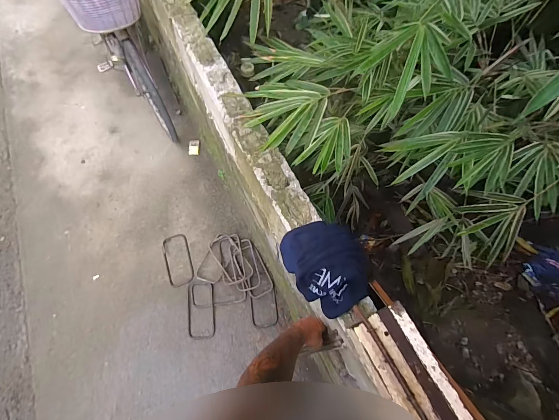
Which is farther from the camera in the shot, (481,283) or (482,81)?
(481,283)

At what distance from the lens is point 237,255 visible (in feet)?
4.997

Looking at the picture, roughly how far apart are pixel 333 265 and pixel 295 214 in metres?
0.170

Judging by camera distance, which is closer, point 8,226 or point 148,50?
point 8,226

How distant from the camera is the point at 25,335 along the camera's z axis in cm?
140.3

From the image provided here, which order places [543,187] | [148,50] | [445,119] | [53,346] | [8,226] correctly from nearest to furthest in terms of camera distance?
[543,187] < [445,119] < [53,346] < [8,226] < [148,50]

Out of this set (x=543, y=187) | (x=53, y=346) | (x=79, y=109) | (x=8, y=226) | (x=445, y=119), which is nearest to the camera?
(x=543, y=187)

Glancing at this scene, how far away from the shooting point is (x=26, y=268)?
1.527 metres

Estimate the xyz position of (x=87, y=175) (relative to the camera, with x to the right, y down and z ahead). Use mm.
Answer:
(-1102, -201, 1747)

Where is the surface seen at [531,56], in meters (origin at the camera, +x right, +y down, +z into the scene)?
(0.805, -0.490, 0.971)

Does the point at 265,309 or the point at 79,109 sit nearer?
the point at 265,309

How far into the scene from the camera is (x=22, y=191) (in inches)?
67.98

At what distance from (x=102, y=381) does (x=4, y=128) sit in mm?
1670

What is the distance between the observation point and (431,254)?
1.957m

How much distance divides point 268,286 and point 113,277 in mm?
765

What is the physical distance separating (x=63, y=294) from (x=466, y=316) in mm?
2039

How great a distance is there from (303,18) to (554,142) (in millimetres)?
1861

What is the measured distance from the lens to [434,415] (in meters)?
0.542

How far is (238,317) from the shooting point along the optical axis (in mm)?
1414

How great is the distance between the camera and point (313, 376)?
1.294 metres

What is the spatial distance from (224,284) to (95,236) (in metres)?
0.746

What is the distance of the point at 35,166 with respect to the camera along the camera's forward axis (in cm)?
176.8

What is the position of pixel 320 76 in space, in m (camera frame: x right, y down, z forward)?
(0.121, -0.399, 0.908)
